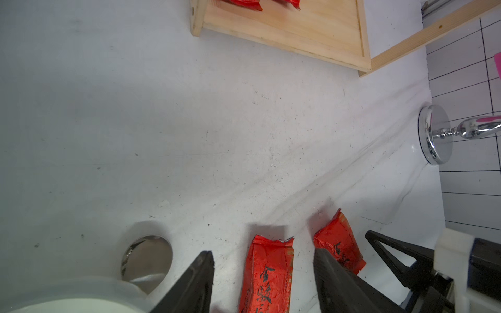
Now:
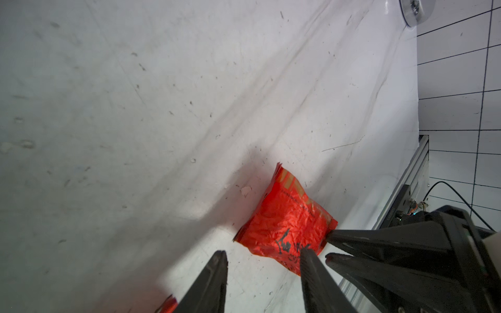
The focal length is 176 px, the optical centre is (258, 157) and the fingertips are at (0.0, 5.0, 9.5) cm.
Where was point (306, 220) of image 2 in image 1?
[350, 243]
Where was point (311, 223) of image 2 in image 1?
[352, 247]
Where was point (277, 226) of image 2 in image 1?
[334, 235]
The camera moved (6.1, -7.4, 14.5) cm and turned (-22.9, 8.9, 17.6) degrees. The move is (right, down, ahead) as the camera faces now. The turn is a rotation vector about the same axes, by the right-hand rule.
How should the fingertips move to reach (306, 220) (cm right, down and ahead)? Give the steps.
In image 1: (350, 243)
Lens distortion: small
Without the rotation = (350, 243) rotated by (22.9, -8.9, -17.6) degrees = (321, 142)
Shift in y = 142 - 220 = -78 px
Pixels from centre = 142 - 157 = -15 px
Depth = (focal length * move down - pixels from centre * move ahead) / shift = (176 * (-7.4) - (-15) * 14.5) / (-78) = (-1302.4 - (-217.5)) / (-78) = -1084.9 / (-78) = 13.9 cm
Right of the camera ~ 3.8 cm
Down from the camera ~ 4.7 cm
Offset = (right, down, depth) - fingertips = (3.8, 4.7, 13.9) - (0.0, 5.0, 9.5) = (3.8, -0.3, 4.4) cm
Between the fingers? no
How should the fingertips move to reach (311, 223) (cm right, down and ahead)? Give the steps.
In image 1: (352, 247)
Lens distortion: small, but non-square pixels can throw off triangulation
Estimated depth ~ 13.6 cm
Right of the camera ~ 4.1 cm
Down from the camera ~ 4.8 cm
Offset = (right, down, depth) - fingertips = (4.1, 4.8, 13.6) - (0.0, 5.0, 9.5) = (4.1, -0.2, 4.1) cm
Between the fingers? no
